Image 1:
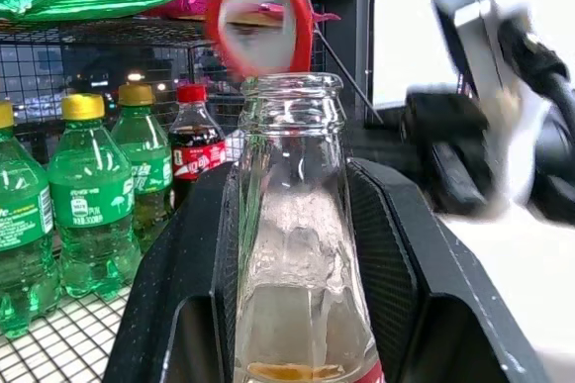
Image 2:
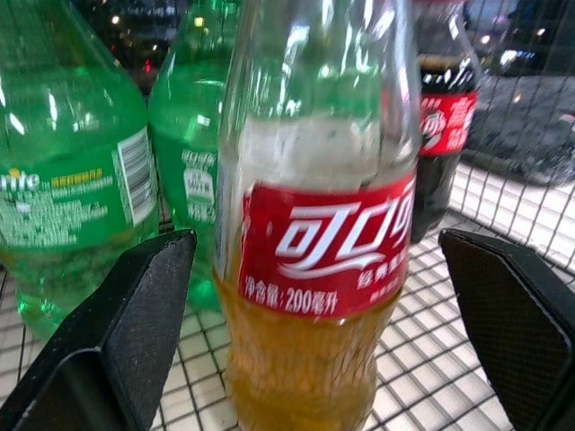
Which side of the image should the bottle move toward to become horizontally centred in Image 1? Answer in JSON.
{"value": "right"}
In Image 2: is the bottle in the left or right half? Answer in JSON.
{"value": "left"}
